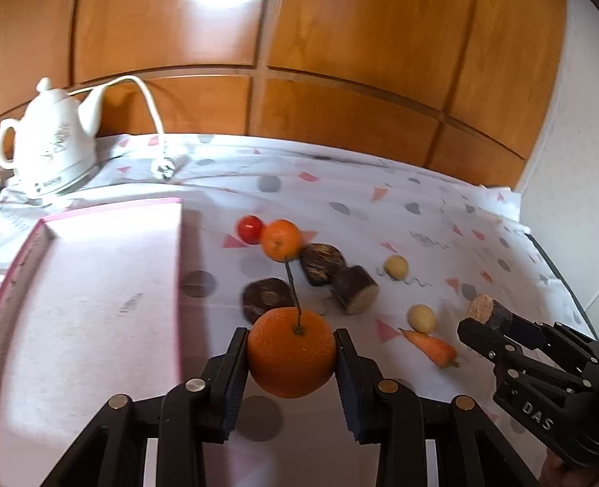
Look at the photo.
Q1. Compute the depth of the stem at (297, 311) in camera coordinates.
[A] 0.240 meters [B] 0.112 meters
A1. [B] 0.112 meters

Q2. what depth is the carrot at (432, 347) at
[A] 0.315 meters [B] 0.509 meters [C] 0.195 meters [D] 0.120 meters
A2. [C] 0.195 meters

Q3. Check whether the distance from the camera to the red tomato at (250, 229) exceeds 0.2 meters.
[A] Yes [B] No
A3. [A] Yes

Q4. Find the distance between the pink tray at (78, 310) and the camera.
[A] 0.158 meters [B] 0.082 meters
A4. [A] 0.158 meters

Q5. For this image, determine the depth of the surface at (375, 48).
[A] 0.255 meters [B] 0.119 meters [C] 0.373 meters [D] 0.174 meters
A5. [C] 0.373 meters

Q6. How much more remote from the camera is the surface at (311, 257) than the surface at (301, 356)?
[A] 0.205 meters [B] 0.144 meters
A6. [B] 0.144 meters

